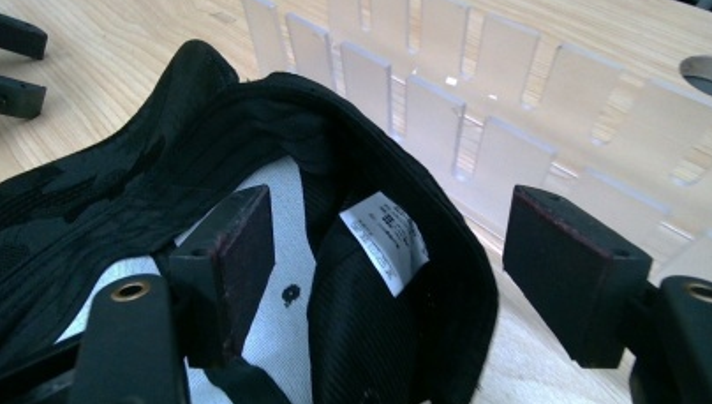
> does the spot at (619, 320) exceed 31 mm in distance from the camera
Yes.
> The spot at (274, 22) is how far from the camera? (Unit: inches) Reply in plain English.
Measured from the camera, the spot at (274, 22) is 7.9 in away.
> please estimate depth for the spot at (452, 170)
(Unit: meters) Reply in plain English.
The spot at (452, 170) sits 0.180 m from the camera.
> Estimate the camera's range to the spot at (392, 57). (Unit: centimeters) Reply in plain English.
The spot at (392, 57) lies at roughly 24.8 cm from the camera.
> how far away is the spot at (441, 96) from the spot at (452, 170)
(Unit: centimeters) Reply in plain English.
Straight-line distance, the spot at (452, 170) to the spot at (441, 96): 3.9 cm.
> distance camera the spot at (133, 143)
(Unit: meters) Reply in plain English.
The estimated depth of the spot at (133, 143) from the camera is 0.220 m.
